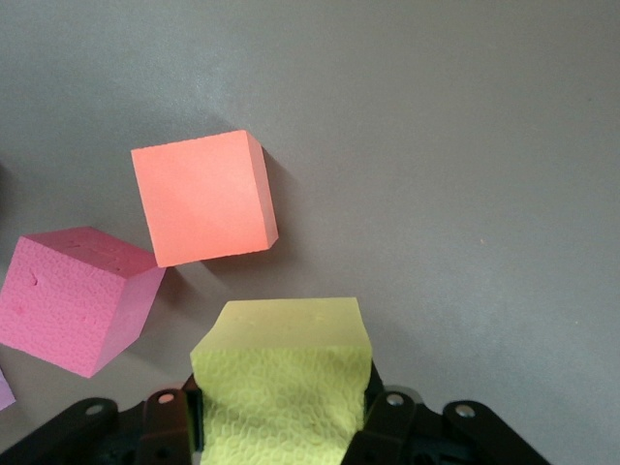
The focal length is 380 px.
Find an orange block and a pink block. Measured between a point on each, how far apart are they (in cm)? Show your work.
Orange block: pixel (205, 194), depth: about 19.1 cm
Pink block: pixel (80, 288), depth: about 19.6 cm
Gap across the image: about 8.3 cm
Depth gap = 19.6 - 19.1 = 0.5 cm
Distance = sqrt(gap across the image^2 + depth gap^2) = sqrt(8.3^2 + 0.5^2) = 8.3 cm
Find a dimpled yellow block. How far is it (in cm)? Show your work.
Position in the image: (281, 365)
Edge pixels: (198, 385), (368, 380)
Size in pixels = sqrt((368 - 198)^2 + (385 - 380)^2) = 170 px
True size: about 5.7 cm
Distance from the camera = focal length * true size / size in pixels = 380 * 5.7 / 170 = 12.7 cm
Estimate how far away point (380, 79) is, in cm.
24.3
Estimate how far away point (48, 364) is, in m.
0.260
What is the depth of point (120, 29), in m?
0.240
